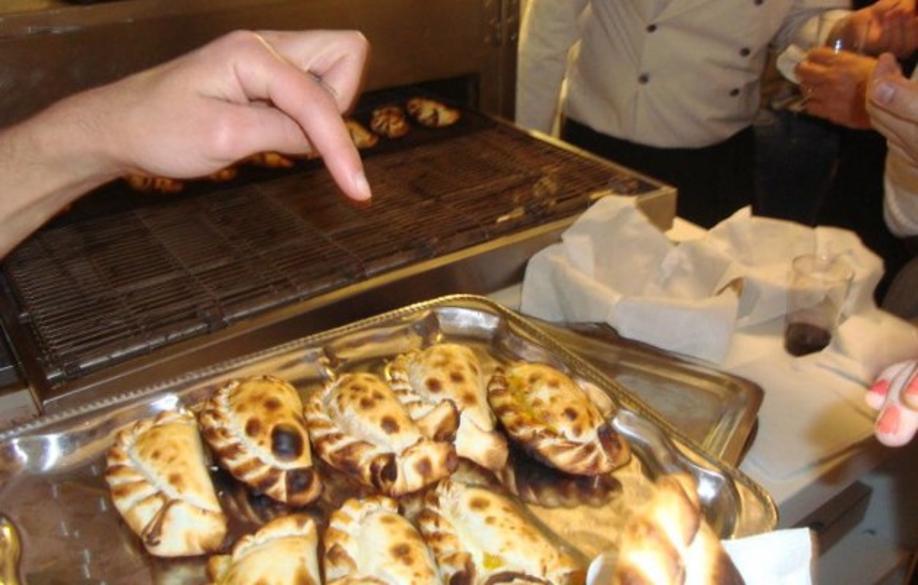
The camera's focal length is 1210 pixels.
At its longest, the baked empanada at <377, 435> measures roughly 4 in.
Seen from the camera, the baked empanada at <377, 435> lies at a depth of 33 in.
